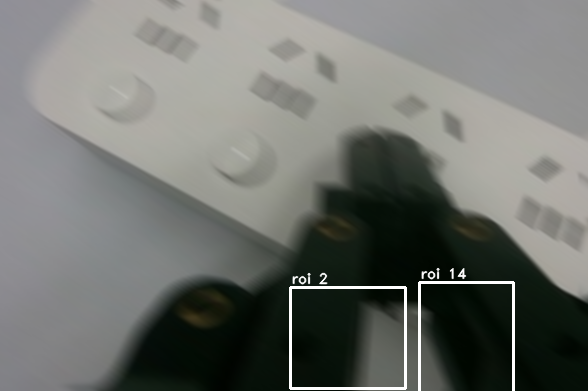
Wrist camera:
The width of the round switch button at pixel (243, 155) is 14 mm.
